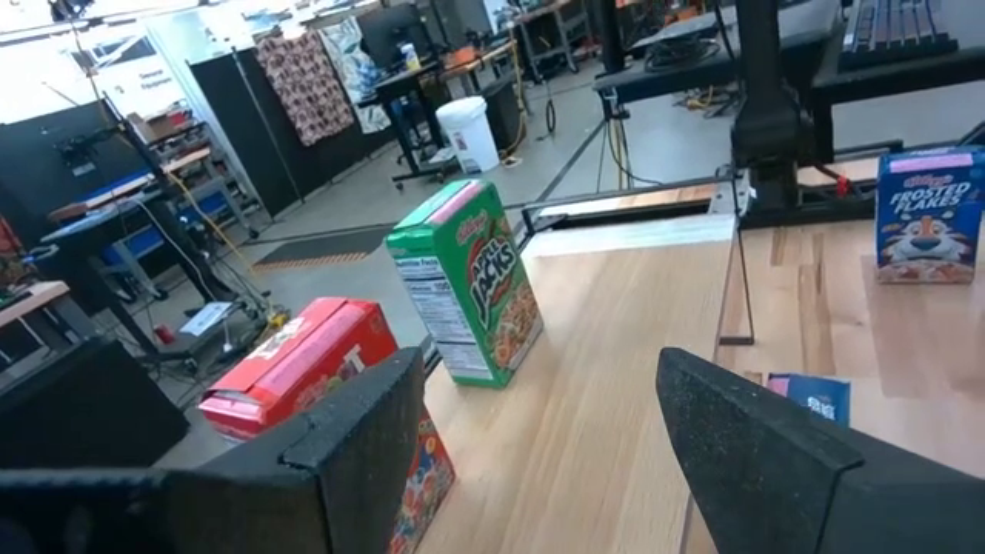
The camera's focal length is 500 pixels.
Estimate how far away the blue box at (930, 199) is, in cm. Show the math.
Real size ≈ 12.5 cm
Edge pixels: (930, 151), (930, 282)
Apparent size = 282 − 151 = 131 px
Distance = focal length × real size ÷ apparent size = 500 × 12.5 ÷ 131 = 47.7 cm
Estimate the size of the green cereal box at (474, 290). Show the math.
Real size ≈ 12.7 cm
Edge pixels: (432, 197), (512, 372)
Apparent size = √((512 − 432)² + (372 − 197)²) = 192 px
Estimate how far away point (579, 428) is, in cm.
28.2
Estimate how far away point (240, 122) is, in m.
4.804
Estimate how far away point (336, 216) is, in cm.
446.8
